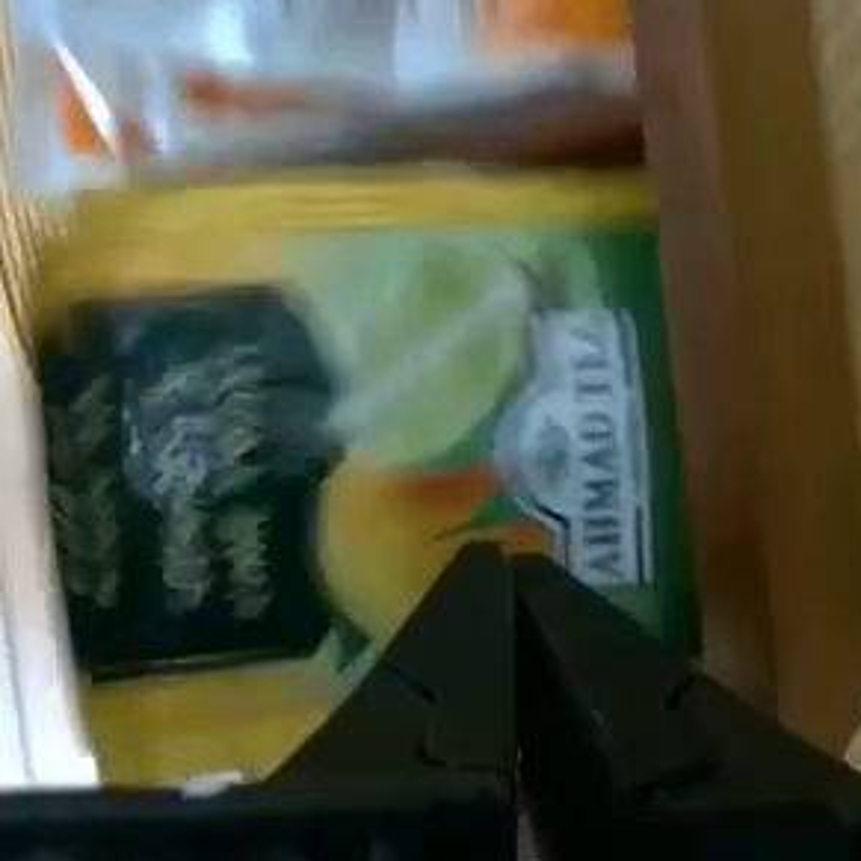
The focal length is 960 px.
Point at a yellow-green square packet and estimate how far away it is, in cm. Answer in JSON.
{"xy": [353, 344], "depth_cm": 12.2}
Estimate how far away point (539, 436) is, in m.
0.12
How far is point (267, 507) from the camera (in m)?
0.12
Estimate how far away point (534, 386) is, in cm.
12.2
